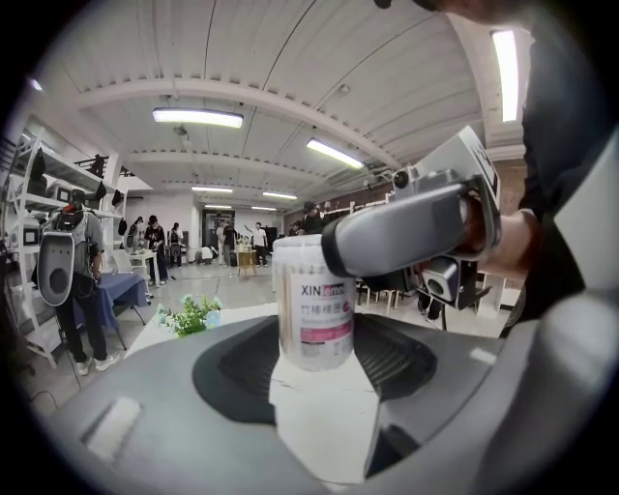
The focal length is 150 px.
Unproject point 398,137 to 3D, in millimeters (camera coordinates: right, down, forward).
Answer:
(1557, -1914, 2000)

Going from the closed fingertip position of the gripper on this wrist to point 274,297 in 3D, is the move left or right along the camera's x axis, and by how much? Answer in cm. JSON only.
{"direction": "left", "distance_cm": 68.1}

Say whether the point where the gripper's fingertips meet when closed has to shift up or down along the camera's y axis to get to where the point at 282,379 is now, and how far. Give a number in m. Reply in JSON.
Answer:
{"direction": "down", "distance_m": 0.264}

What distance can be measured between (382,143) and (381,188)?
51.44 inches

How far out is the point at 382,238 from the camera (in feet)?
0.23

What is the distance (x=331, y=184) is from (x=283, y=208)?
2.13m

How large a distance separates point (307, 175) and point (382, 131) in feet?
7.74

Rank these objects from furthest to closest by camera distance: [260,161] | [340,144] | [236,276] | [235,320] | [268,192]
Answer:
[268,192] > [236,276] > [260,161] > [340,144] > [235,320]

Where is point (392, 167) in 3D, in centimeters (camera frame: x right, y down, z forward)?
(182.8, -175.6, 281.1)

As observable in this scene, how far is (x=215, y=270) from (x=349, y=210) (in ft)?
14.49

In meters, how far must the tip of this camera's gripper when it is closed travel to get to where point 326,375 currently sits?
0.32

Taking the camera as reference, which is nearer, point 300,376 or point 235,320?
point 300,376

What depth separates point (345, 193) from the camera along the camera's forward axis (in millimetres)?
4332

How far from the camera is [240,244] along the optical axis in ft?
11.44

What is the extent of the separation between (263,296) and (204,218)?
4.68 m

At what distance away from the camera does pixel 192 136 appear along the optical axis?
1842 millimetres

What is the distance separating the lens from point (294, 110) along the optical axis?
4.762 feet

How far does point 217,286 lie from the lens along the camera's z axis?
9.199 feet

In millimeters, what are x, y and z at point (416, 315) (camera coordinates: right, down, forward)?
(1529, 1025, 1726)

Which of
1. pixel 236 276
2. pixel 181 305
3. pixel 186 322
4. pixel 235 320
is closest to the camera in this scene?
pixel 186 322

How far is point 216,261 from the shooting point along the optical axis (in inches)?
213.77

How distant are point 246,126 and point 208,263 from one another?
512.0 centimetres

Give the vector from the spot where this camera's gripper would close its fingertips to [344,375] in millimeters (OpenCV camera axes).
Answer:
(74, 265, 170)

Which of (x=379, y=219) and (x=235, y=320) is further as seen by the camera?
(x=235, y=320)

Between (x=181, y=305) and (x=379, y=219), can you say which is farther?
(x=181, y=305)

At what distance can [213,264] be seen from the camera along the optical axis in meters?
4.99

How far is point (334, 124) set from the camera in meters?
1.78
